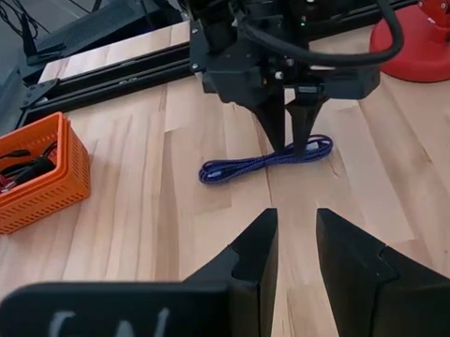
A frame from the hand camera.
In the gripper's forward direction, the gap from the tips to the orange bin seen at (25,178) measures 0.242 meters.
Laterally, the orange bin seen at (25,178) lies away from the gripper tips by 0.310 meters to the left.
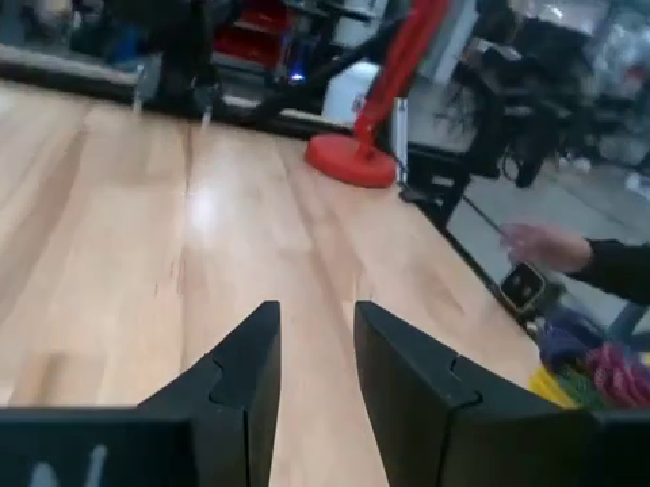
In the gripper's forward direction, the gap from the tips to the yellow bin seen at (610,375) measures 0.097 meters.
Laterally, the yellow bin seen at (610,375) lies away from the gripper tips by 0.164 meters to the right.
